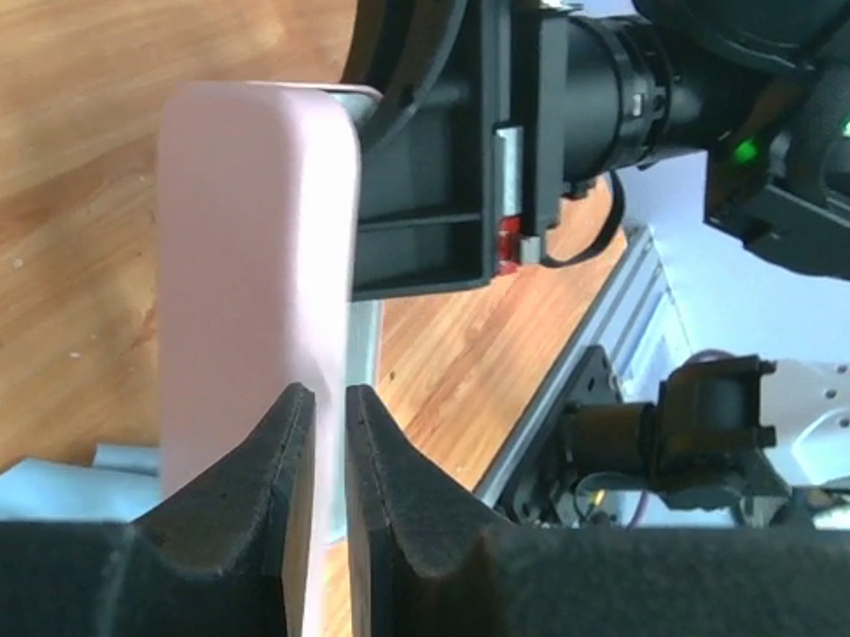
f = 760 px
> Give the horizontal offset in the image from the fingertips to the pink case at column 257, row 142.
left by 1.5 cm
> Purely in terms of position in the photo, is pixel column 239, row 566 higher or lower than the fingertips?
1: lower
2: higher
1
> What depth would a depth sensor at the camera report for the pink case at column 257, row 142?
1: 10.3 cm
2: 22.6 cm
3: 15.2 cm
3
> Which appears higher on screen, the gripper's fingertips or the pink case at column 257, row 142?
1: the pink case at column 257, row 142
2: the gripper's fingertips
1
